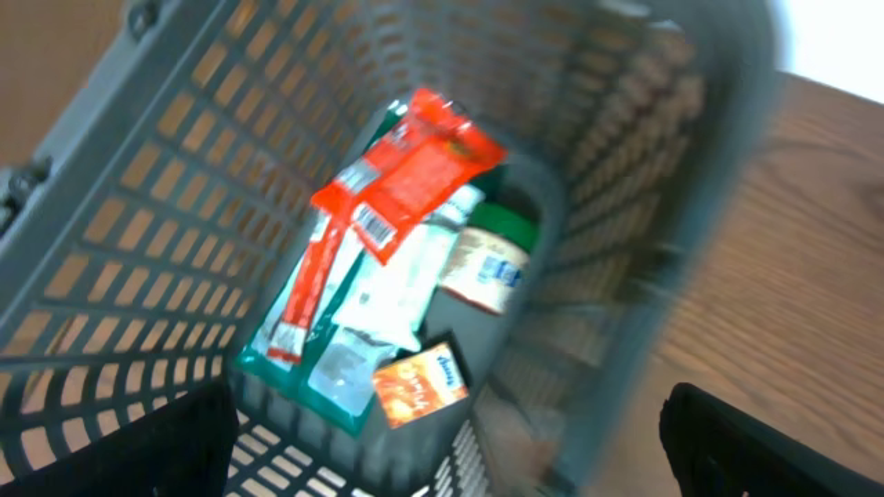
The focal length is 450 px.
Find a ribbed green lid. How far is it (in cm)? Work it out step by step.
Location: (492, 218)
Opposite edges: (474, 211), (537, 239)
Size in pixels = √((537 − 474)² + (239 − 211)²) = 69 px
Real size ≈ 6.1 cm
Depth = focal length × real size ÷ size in pixels = 450 × 6.1 ÷ 69 = 39.8 cm
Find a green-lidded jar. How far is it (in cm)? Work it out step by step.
Location: (479, 278)
Opposite edges: (468, 301), (512, 212)
Size in pixels = √((512 − 468)² + (301 − 212)²) = 99 px
Real size ≈ 8.6 cm
Depth = focal length × real size ÷ size in pixels = 450 × 8.6 ÷ 99 = 39.1 cm
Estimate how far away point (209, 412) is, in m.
0.091
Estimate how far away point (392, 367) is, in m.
0.398
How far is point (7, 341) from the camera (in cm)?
23.2
